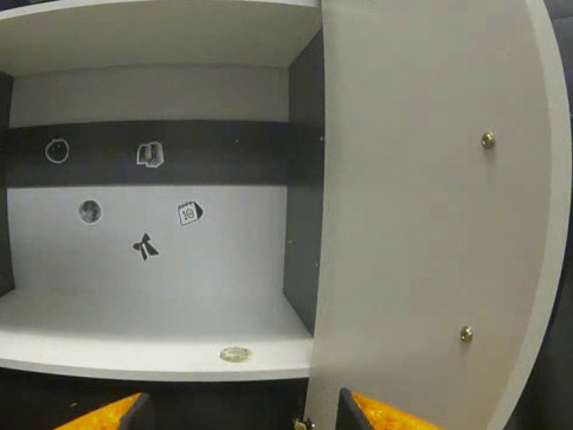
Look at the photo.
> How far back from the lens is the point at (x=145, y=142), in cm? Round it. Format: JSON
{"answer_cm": 58}
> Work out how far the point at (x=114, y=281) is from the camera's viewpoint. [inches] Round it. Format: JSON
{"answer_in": 23}
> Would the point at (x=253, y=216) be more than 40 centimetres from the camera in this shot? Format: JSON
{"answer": true}
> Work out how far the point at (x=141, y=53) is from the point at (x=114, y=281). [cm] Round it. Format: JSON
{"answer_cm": 43}
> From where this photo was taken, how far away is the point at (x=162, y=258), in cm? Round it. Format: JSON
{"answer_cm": 60}
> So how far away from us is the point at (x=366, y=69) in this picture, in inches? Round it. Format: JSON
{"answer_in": 11}
